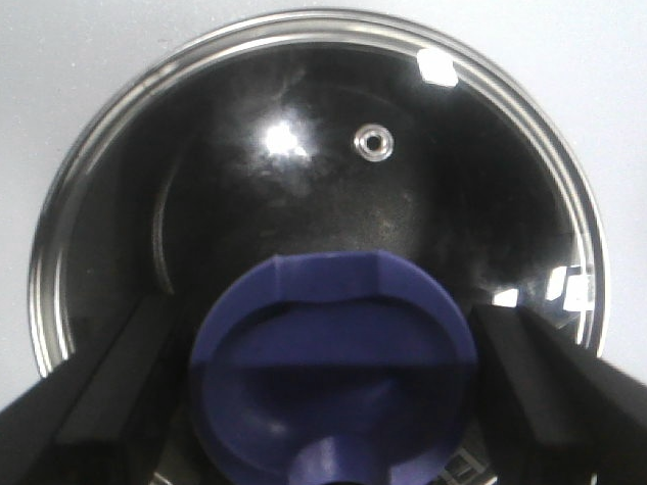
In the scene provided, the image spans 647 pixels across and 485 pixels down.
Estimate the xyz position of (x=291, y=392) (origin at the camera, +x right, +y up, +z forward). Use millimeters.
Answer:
(-6, -30, 103)

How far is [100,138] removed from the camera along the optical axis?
14.1 cm

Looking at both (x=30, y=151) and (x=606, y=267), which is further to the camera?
(x=30, y=151)

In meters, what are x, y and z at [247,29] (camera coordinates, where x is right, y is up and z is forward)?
(-0.021, 0.060, 0.140)

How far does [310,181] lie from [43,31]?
134 mm

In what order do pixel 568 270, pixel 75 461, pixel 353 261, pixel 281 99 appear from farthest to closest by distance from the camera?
pixel 281 99 → pixel 568 270 → pixel 353 261 → pixel 75 461

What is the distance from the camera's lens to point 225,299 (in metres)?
0.10

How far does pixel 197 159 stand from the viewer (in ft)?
0.71

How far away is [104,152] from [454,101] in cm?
10.2

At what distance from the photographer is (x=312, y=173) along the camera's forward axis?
0.740 ft

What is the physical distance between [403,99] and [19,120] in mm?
172

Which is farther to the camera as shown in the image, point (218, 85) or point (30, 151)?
point (30, 151)

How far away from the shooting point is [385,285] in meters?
0.10

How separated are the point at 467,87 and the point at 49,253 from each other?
0.423 ft

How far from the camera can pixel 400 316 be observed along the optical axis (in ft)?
0.34

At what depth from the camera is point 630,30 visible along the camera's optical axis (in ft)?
0.74

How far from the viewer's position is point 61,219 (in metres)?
0.14

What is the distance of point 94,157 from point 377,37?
0.285 ft

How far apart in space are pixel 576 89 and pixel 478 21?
56mm

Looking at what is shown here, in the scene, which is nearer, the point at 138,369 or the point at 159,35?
the point at 138,369

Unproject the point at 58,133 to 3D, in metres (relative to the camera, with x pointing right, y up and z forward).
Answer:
(-0.120, 0.050, 0.228)

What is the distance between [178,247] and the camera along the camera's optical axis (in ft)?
0.74

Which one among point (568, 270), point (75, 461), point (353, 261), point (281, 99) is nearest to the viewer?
point (75, 461)
